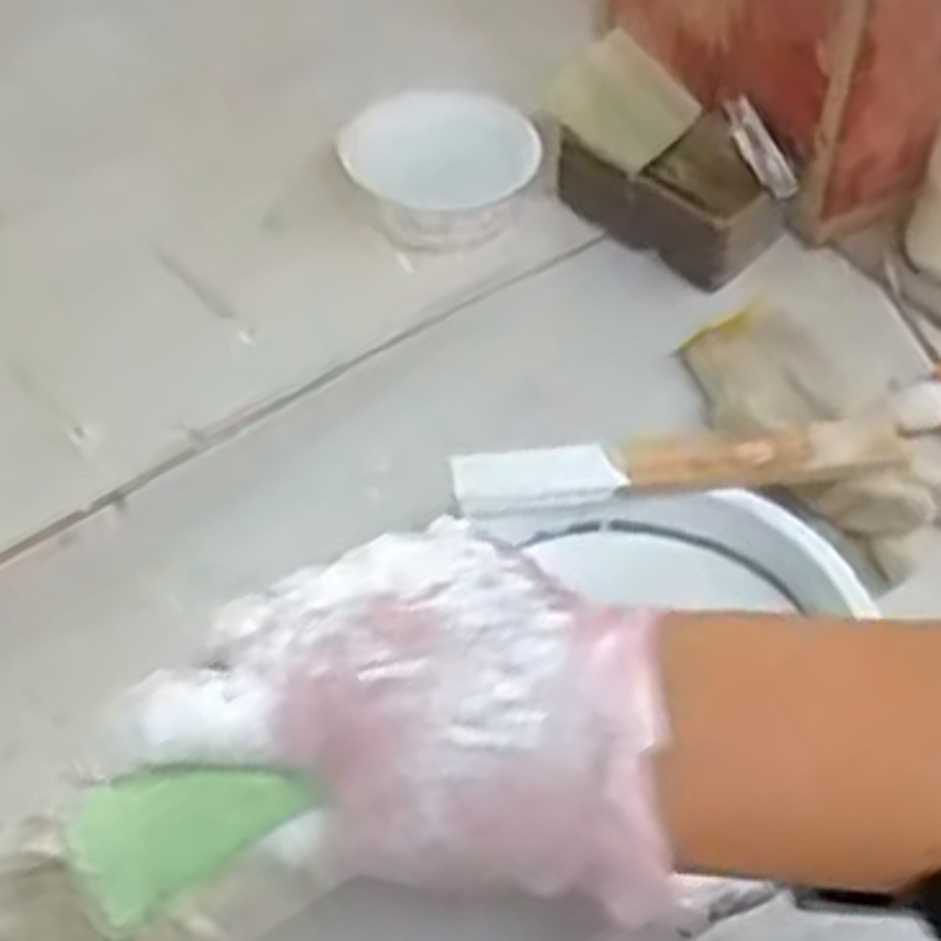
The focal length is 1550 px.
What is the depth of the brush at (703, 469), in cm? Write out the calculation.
Edges: (452, 489), (901, 443)
Physical size across the line of sight: about 20.2 cm
Size in pixels = sqrt((901 - 452)^2 + (489 - 443)^2) = 451 px
Distance from the camera = focal length * physical size / size in pixels = 1550 * 20.2 / 451 = 69.4 cm
